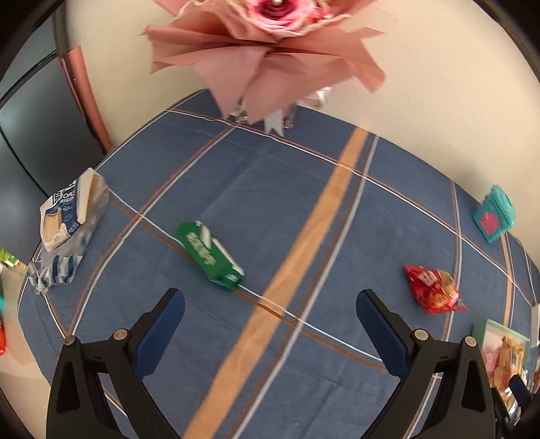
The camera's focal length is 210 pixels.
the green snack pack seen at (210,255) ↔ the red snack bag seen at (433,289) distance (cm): 23.0
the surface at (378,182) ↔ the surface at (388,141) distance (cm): 14.4
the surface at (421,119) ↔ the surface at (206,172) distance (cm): 39.4
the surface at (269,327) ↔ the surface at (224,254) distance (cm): 8.1
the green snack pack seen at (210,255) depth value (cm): 17.5
